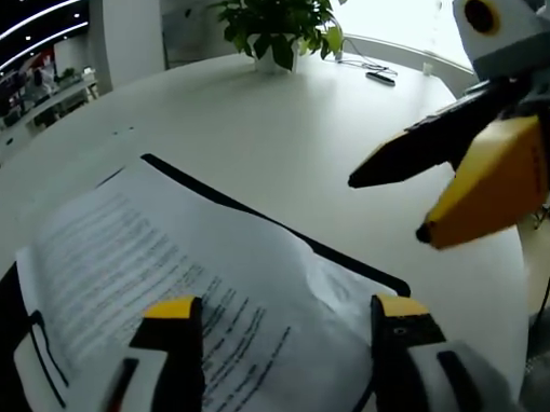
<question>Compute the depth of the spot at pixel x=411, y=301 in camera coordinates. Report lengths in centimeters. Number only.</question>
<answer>8.6</answer>
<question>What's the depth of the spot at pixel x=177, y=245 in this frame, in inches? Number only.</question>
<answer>6.0</answer>
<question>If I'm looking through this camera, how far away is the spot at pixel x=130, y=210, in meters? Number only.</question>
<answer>0.179</answer>
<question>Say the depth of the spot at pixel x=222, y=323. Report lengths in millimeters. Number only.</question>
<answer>112</answer>
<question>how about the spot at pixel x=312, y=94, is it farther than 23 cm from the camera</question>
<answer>yes</answer>
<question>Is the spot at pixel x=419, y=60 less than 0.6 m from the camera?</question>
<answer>no</answer>
